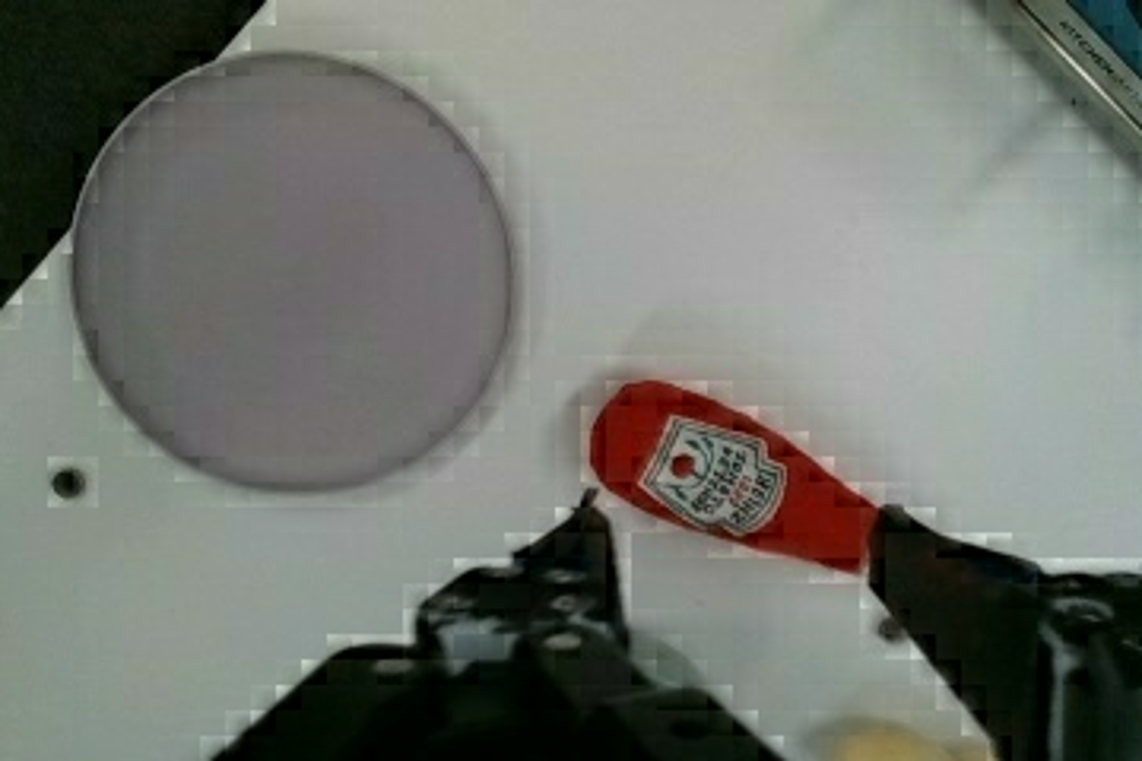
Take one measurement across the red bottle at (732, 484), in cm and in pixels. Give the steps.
True span ≈ 6.4 cm
Opposite edges: (712, 535), (756, 423)
Span in the image = sqrt((756 - 712)^2 + (535 - 423)^2) = 120 px
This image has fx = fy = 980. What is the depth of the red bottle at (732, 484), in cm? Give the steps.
Depth = focal length * true span / span in the image = 980 * 6.4 / 120 = 52.3 cm
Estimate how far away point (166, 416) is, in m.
0.517
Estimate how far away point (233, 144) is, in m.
0.501
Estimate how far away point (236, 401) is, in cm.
51.9
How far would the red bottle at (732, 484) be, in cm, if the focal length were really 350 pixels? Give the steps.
Depth = focal length * true span / span in the image = 350 * 6.4 / 120 = 18.7 cm
